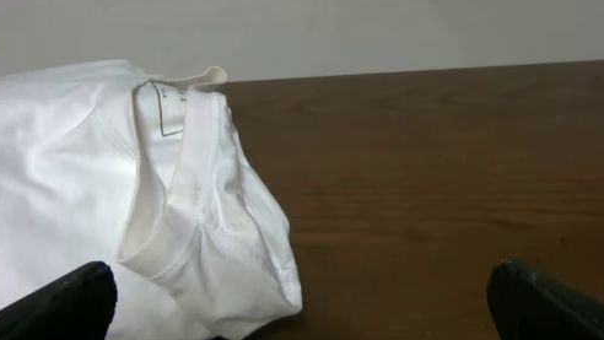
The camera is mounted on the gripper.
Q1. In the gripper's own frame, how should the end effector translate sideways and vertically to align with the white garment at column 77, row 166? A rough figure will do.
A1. Left: 0.11 meters, down: 0.03 meters

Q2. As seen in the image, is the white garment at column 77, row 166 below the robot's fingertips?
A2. No

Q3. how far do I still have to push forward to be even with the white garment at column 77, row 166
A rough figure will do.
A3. 0.10 meters

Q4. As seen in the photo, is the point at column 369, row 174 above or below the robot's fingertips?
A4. Above

